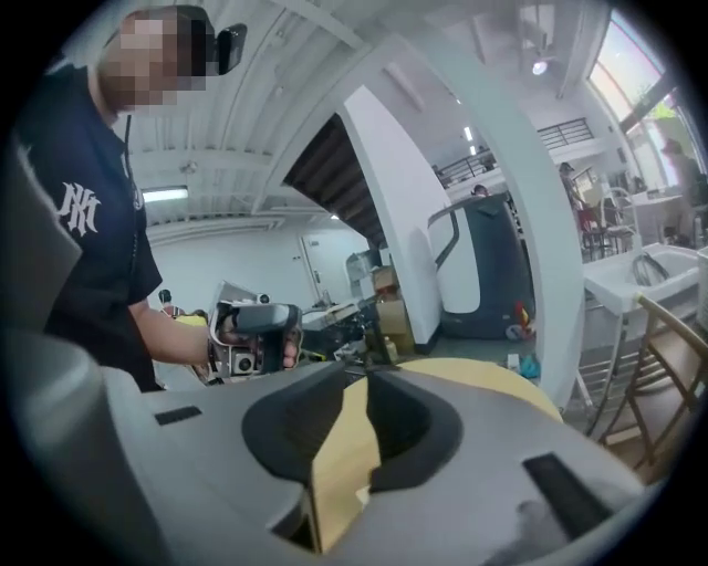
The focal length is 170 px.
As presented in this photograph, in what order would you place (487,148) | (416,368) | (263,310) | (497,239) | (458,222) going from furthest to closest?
(487,148)
(458,222)
(497,239)
(416,368)
(263,310)

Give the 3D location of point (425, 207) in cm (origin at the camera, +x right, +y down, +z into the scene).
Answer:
(81.5, -85.2, 176.0)

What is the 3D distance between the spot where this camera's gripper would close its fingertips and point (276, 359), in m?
0.124

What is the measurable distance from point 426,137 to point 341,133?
4600 mm

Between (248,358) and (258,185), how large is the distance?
9.232 ft

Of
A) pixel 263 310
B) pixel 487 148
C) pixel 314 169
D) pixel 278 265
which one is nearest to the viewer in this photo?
pixel 263 310

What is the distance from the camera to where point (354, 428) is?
323 mm

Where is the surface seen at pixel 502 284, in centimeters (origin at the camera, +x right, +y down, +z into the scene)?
(93.6, 2.4, 85.6)

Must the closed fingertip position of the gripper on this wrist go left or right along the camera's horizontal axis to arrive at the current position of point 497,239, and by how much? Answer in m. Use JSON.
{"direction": "right", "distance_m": 0.890}

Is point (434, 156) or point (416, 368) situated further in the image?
point (434, 156)

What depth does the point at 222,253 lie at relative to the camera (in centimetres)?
257.4

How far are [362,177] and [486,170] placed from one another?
522.1 centimetres

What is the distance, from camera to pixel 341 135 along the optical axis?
1526mm

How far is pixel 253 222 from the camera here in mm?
2712

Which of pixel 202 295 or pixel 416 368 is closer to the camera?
pixel 416 368

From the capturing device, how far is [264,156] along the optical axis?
1644 millimetres

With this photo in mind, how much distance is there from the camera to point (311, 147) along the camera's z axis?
1.630 m

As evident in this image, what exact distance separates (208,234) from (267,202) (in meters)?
1.288

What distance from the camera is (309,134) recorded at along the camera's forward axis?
136.0 centimetres

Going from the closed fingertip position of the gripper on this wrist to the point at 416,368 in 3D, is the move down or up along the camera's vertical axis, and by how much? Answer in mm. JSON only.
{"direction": "down", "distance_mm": 227}

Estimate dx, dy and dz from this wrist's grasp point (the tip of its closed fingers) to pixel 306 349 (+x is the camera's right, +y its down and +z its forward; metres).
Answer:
(-0.271, 0.350, 0.809)

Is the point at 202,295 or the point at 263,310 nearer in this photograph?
the point at 263,310

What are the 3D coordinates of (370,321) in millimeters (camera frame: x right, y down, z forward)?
(99, 262, 1065)

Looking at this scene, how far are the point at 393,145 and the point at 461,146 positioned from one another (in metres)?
5.024

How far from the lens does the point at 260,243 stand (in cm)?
306.8

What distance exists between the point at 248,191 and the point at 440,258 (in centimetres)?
276.4

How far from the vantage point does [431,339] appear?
1.218 metres
